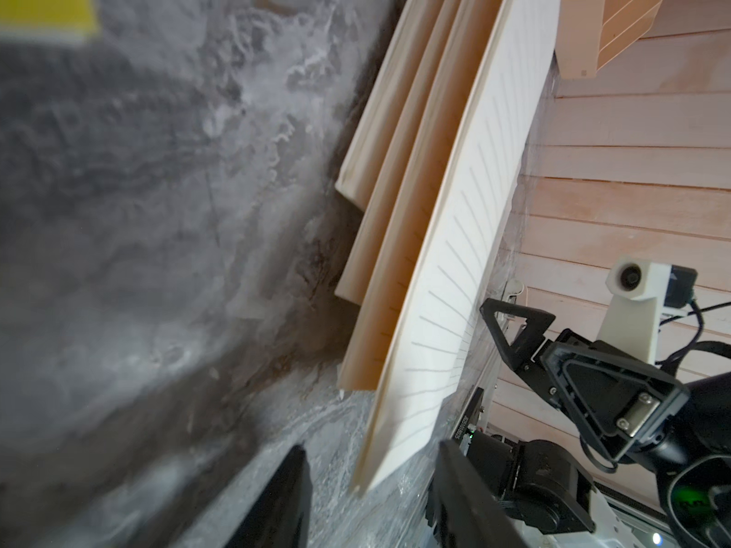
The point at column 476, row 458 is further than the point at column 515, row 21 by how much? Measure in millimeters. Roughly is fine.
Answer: approx. 302 mm
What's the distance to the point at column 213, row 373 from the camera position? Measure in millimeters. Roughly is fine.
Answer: approx. 77 mm
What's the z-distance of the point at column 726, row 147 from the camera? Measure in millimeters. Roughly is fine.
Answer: approx. 416 mm
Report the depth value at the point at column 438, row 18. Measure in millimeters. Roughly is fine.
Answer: approx. 98 mm
